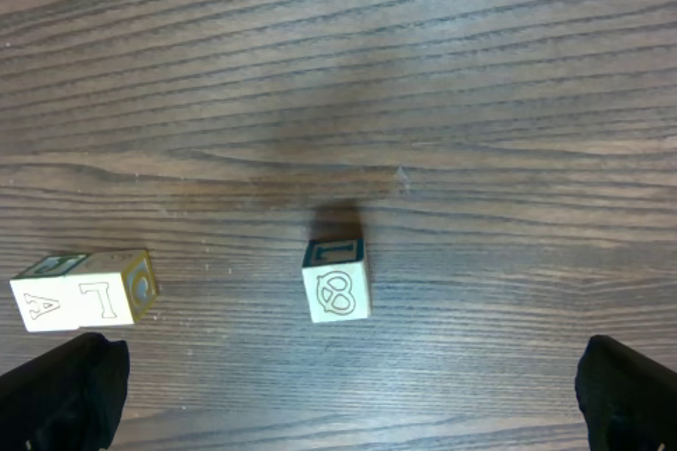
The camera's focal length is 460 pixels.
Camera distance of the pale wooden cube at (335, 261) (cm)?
About 21.2 cm from the camera.
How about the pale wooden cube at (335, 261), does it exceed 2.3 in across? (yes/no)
No.
